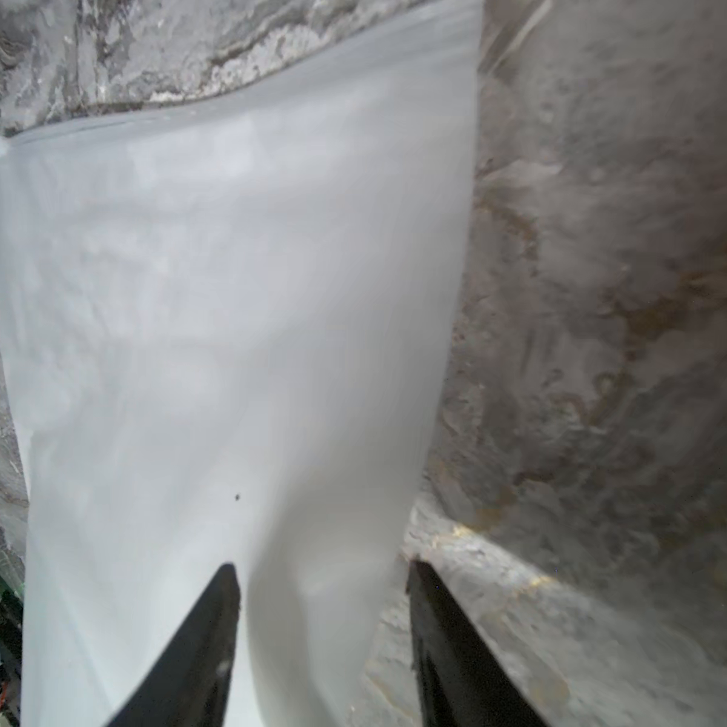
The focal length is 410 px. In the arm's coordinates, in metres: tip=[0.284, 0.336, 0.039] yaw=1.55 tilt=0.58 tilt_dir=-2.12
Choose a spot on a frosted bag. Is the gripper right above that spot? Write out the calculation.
Frosted bag: at (222, 248)
Spot straight below the gripper: (378, 525)
Offset right in the image ≈ -0.050 m
Offset up in the image ≈ 0.074 m
Image right, in the arm's axes = (cos(yaw), sin(yaw)) = (cos(1.55), sin(1.55)) = (0.021, 1.000)
Image up, in the arm's axes = (-sin(yaw), cos(yaw)) = (-1.000, 0.021)
Move = offset right × image right + offset up × image up = -0.050 × (0.021, 1.000) + 0.074 × (-1.000, 0.021) = (-0.075, -0.048) m
New position = tip + move = (0.284, 0.336) + (-0.075, -0.048) = (0.209, 0.288) m
Length of the move = √((-0.075)² + (-0.048)²) = 0.089 m
Lined up (within 0.02 m)? 0.089 ≥ 0.02, so no
